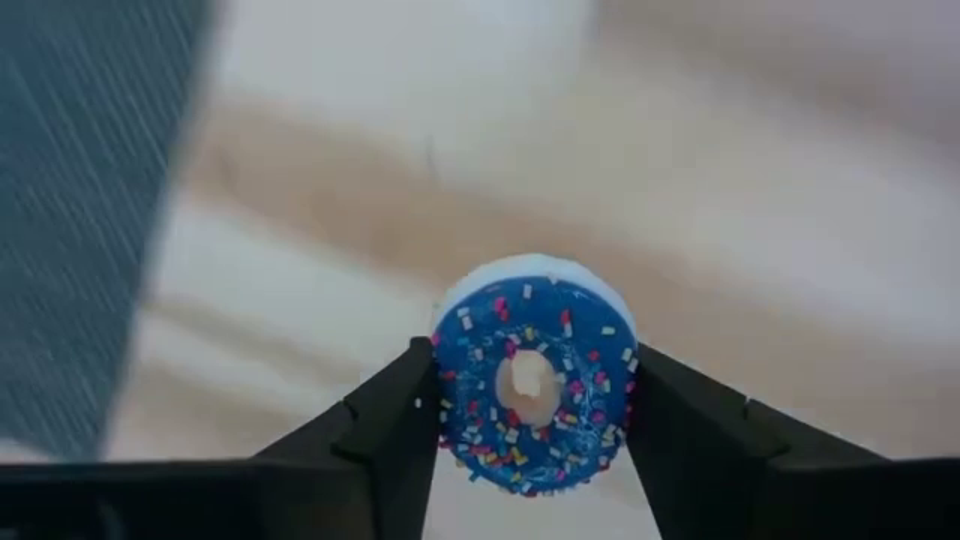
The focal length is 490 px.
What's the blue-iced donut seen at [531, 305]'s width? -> 0.037 m
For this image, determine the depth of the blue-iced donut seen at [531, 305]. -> 0.088 m
